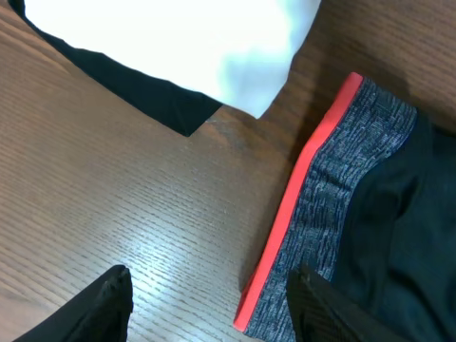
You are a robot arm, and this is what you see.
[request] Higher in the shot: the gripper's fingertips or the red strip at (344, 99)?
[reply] The red strip at (344, 99)
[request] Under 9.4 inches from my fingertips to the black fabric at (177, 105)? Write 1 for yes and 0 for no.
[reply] 1
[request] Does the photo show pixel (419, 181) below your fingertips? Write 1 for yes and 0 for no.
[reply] 0
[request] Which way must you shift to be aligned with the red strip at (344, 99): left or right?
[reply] Right
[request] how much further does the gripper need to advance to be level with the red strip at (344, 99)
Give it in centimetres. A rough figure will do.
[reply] Approximately 13 centimetres
